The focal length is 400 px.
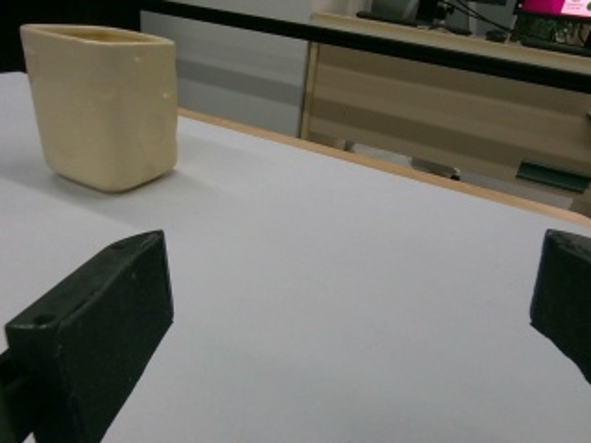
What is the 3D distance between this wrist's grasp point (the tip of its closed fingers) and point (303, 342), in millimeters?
102

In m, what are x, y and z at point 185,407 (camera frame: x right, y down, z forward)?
(-0.043, 0.074, 0.161)

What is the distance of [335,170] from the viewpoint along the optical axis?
41.4 centimetres

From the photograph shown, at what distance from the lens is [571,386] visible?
0.620 ft

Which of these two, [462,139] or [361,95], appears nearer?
[462,139]

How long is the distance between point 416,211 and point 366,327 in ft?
0.551

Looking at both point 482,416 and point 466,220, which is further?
point 466,220

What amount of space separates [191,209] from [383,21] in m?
1.478

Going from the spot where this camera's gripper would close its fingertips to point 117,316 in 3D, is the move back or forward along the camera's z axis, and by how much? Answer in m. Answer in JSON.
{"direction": "back", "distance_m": 0.039}

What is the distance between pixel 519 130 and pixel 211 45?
1.188 m

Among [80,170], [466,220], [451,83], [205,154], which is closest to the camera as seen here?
[80,170]

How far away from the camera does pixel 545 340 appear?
21.6 centimetres

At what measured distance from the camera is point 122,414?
0.156 metres

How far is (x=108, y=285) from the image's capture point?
0.231 ft

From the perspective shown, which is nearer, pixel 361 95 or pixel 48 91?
pixel 48 91

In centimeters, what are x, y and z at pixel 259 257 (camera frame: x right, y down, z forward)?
(-2.3, 2.3, 26.1)

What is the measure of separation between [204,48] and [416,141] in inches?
36.19

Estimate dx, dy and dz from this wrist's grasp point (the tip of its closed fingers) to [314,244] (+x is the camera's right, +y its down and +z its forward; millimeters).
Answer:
(-1, 10, 170)

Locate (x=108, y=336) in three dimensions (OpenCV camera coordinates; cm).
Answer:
(-3.2, 2.0, 7.0)

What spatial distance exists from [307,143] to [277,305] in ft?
1.161

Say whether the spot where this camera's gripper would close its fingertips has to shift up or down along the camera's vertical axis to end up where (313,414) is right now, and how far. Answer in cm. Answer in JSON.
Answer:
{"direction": "down", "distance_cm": 7.2}

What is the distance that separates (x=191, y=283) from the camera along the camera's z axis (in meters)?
0.230

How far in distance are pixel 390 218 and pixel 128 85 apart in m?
0.220

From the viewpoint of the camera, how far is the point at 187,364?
18.0 cm

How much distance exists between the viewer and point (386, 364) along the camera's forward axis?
0.191m

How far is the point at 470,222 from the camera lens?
0.343 meters

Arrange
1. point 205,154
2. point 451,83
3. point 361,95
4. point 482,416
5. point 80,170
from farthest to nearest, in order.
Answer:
point 361,95
point 451,83
point 205,154
point 80,170
point 482,416
